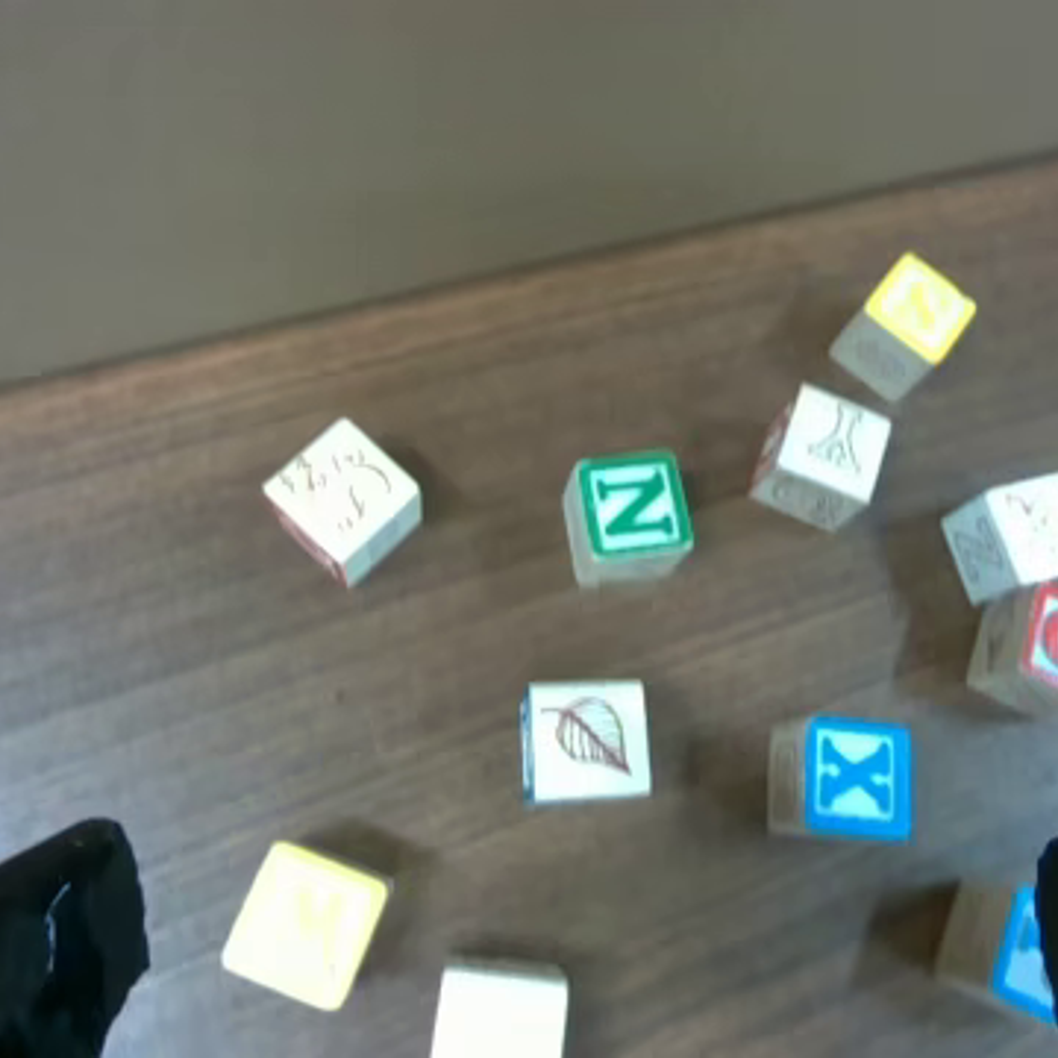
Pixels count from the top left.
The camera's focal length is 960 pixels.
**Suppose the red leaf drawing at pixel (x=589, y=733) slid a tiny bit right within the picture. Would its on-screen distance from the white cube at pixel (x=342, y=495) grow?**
yes

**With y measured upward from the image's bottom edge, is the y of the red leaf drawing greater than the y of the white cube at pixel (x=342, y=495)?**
no

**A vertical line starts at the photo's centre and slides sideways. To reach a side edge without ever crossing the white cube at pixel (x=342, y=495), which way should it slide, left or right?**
right

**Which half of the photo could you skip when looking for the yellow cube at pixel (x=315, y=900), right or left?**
right

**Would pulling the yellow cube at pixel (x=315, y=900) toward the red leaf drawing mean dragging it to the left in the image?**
no

